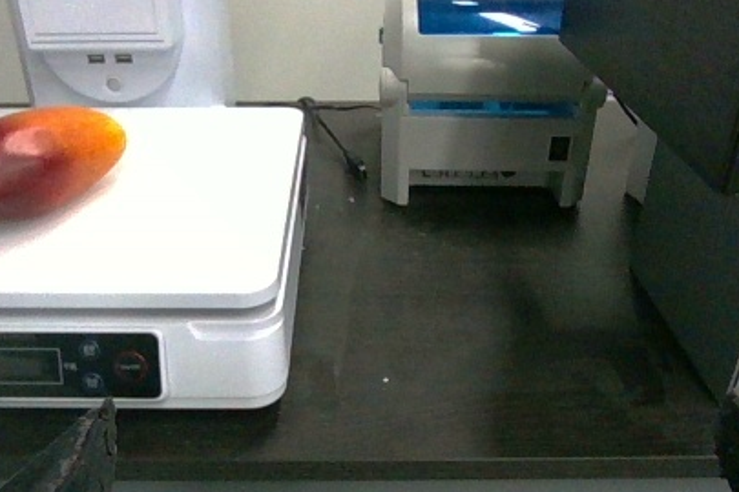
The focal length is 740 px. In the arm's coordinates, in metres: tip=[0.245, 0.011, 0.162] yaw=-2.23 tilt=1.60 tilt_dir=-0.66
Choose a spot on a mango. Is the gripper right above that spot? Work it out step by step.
Mango: pixel (26, 164)
Where the gripper would land: below the picture
Gap right in the picture ≈ -0.185 m
Gap up in the picture ≈ 0.298 m
Picture right, in the arm's axes = (cos(yaw), sin(yaw)) = (cos(-2.23), sin(-2.23)) = (-0.612, -0.790)
Picture up, in the arm's axes = (-sin(yaw), cos(yaw)) = (0.790, -0.612)
Move = gap right * picture right + gap up * picture up = -0.185 * (-0.612, -0.790) + 0.298 * (0.790, -0.612) = (0.349, -0.036) m
New position = tip + move = (0.245, 0.011) + (0.349, -0.036) = (0.594, -0.025) m
Distance to move = sqrt(0.349^2 + (-0.036)^2) = 0.351 m
Lined up (within 0.02 m)? 0.351 >= 0.02, so no
